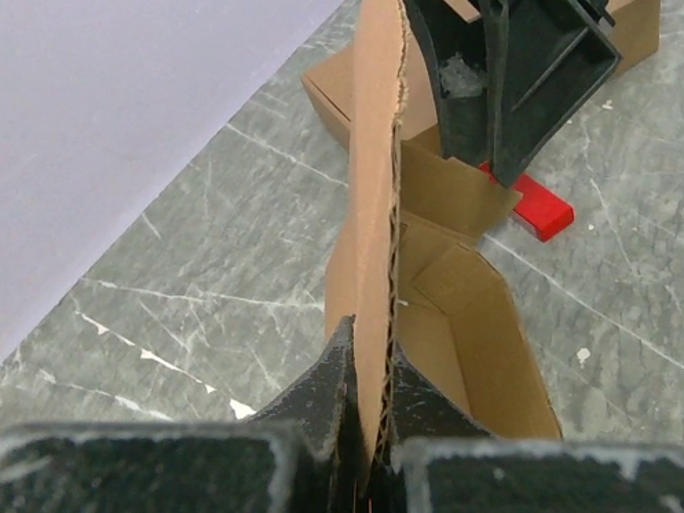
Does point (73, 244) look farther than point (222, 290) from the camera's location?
Yes

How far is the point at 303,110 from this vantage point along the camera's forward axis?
0.612m

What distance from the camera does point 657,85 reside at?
41.9 centimetres

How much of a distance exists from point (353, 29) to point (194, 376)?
495 millimetres

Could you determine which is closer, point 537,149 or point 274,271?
point 537,149

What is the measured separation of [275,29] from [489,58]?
53.1 cm

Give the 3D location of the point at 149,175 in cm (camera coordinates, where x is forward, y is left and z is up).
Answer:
(62.3, 21.7, 9.2)

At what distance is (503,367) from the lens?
0.300 metres

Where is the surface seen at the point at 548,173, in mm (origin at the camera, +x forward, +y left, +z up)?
(404, -158, 63)

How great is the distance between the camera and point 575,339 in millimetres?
312

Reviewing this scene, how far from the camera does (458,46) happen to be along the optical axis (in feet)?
0.979

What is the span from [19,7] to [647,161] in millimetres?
543

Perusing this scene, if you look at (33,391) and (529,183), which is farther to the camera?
(33,391)

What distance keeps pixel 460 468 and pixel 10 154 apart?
0.585 meters

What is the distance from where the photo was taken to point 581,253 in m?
0.348

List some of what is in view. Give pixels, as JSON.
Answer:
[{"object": "panel", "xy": [377, 139]}]

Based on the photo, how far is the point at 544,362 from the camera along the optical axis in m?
0.310

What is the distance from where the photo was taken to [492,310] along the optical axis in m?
0.327
